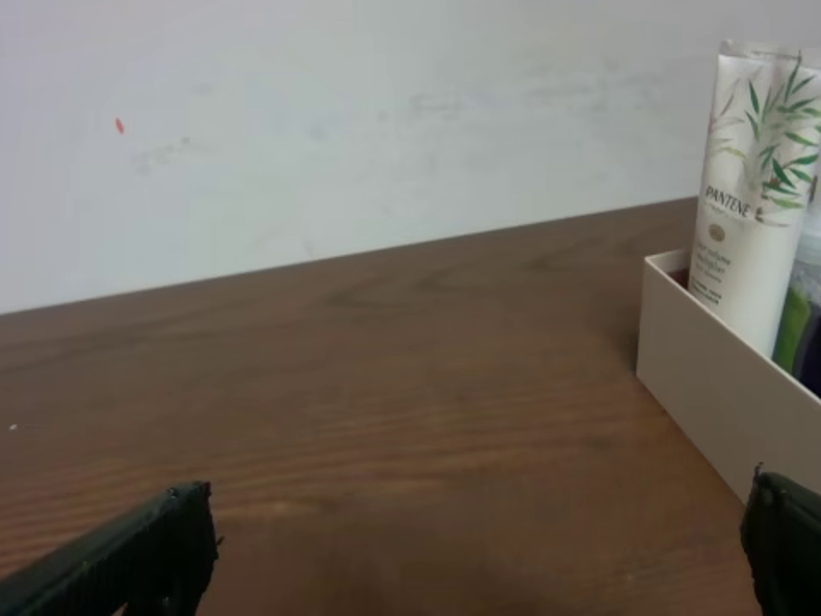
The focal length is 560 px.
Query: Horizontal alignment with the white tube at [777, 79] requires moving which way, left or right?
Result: right
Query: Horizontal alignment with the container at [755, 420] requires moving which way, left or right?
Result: right
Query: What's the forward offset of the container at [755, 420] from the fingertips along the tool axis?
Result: 14.1 centimetres
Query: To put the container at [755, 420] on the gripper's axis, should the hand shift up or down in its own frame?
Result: down
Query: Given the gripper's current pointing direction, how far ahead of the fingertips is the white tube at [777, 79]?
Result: 18.7 centimetres
